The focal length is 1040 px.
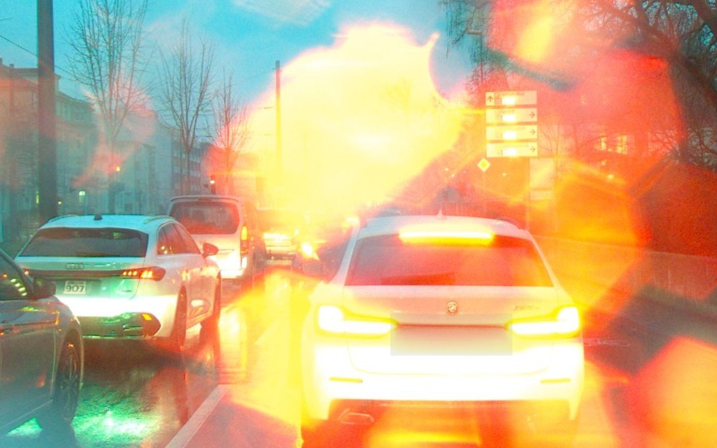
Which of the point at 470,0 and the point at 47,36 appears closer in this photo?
the point at 47,36

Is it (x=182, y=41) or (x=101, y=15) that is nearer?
(x=101, y=15)

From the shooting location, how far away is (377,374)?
607 centimetres

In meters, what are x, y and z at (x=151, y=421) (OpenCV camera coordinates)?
(-2.07, 1.89, 10.55)

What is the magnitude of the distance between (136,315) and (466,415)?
17.5 ft

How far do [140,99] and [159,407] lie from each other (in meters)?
14.6

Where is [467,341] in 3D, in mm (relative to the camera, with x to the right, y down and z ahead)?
(645, 658, 6131)

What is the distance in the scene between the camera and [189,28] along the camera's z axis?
1355 inches

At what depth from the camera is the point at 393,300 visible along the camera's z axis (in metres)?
6.11

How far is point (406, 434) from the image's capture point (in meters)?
6.05

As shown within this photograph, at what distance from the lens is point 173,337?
1077 cm

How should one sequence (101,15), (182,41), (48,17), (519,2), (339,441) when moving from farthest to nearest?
(182,41) → (519,2) → (101,15) → (48,17) → (339,441)

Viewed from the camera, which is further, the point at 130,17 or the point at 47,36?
the point at 130,17

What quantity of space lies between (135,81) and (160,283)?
48.7ft

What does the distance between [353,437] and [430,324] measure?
0.76 metres

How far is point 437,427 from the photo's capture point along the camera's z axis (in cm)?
604

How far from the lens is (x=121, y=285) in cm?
1054

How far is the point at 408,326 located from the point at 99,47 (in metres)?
19.4

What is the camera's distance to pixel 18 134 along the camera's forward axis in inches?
2129

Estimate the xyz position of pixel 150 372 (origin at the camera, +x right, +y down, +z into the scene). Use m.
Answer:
(-2.12, 1.44, 10.76)

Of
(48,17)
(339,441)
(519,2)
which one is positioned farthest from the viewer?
(519,2)

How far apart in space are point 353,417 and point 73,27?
2024 cm

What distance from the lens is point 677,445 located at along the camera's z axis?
239 inches
